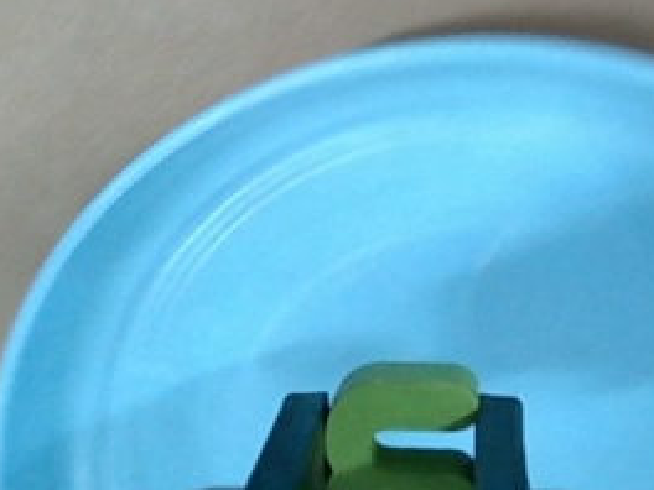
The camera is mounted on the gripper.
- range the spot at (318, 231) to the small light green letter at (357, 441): 0.056 m
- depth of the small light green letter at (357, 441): 0.151 m
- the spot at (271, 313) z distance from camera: 0.206 m
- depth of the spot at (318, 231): 0.196 m
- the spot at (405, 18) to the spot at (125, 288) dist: 0.078 m
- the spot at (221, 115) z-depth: 0.167 m
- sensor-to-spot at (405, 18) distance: 0.183 m
